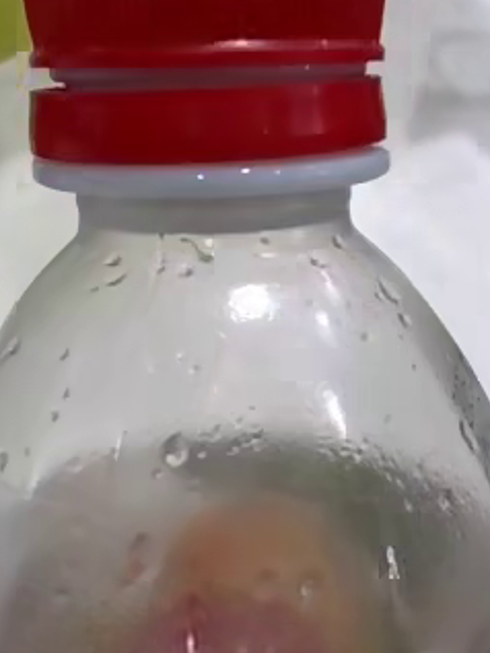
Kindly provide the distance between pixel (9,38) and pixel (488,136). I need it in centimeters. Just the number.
31.2
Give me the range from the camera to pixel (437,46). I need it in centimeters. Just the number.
63.0
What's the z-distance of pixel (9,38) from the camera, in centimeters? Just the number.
47.9
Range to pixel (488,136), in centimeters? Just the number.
57.0
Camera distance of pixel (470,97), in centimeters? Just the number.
59.6
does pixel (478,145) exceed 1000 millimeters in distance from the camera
no
